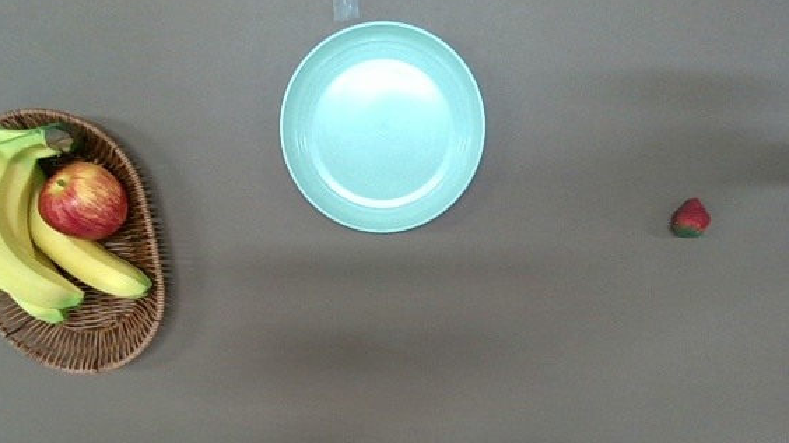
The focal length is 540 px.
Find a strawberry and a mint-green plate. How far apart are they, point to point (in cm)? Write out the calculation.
Strawberry: pixel (691, 221), depth ≈ 52.6 cm
Mint-green plate: pixel (384, 109), depth ≈ 53.3 cm
Offset across the image ≈ 32.0 cm
Depth offset = 53.3 - 52.6 = 0.7 cm
Total distance = sqrt(offset across the image^2 + depth offset^2) = sqrt(32.0^2 + 0.7^2) = 32.0 cm
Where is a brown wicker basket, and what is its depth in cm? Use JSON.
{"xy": [107, 333], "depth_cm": 60.1}
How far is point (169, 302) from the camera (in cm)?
59.7
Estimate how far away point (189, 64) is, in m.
0.535
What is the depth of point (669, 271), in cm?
56.2
